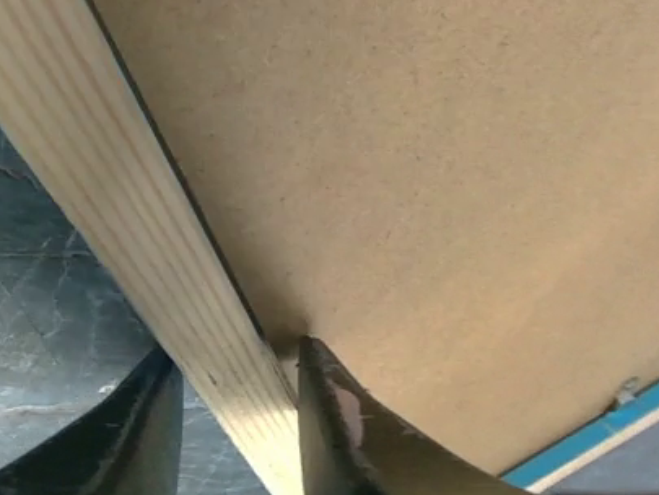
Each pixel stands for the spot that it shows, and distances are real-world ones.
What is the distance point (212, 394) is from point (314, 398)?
0.121 feet

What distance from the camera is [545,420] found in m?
0.266

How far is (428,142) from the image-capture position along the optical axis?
0.131m

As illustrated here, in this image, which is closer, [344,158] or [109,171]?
[109,171]

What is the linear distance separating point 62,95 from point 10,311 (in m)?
0.049

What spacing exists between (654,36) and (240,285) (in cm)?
9.2

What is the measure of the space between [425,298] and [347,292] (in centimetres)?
2.5

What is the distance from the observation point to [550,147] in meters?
0.151

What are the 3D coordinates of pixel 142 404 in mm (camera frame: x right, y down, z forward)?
(-28, 23, 102)

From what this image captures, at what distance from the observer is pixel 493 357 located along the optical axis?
20.7 cm

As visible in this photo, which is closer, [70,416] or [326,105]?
[326,105]

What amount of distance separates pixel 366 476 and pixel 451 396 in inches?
5.46

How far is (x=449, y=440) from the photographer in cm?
23.6

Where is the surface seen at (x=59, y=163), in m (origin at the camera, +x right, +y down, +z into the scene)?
(-0.036, -0.011, 0.091)

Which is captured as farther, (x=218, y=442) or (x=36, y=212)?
(x=218, y=442)

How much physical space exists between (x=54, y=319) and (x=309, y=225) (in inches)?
1.97

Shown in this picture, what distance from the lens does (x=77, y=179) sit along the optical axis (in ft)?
0.306

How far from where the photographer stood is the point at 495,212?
157 millimetres

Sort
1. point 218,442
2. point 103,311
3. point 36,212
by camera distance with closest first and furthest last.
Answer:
point 36,212 < point 103,311 < point 218,442

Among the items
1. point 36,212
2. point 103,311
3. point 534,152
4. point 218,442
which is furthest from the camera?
point 218,442

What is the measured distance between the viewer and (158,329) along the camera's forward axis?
0.392ft

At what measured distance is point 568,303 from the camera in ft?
0.674

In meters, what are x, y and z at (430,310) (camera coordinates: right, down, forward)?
(0.023, 0.015, 0.172)
